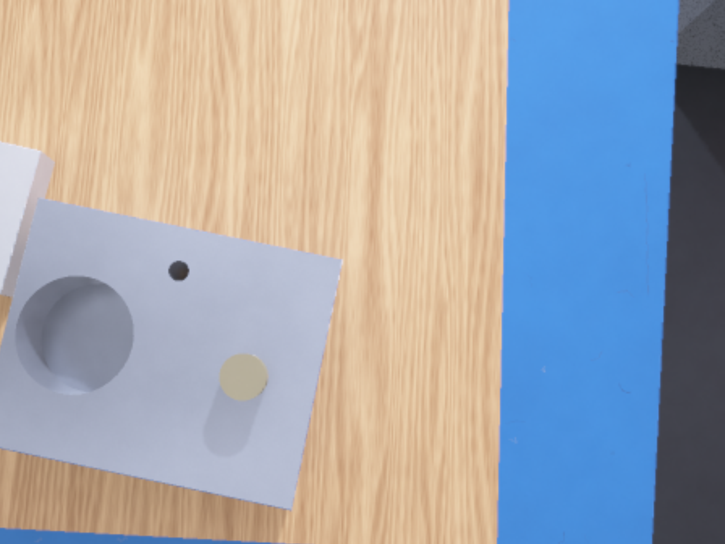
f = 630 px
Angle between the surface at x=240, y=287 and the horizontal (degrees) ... 0 deg
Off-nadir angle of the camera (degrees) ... 10 deg
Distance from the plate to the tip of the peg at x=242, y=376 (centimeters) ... 1.5 cm
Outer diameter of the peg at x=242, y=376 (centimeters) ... 2.0 cm
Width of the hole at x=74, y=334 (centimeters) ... 5.4 cm
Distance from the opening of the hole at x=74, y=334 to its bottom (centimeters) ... 2.9 cm
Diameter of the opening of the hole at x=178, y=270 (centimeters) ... 1.0 cm
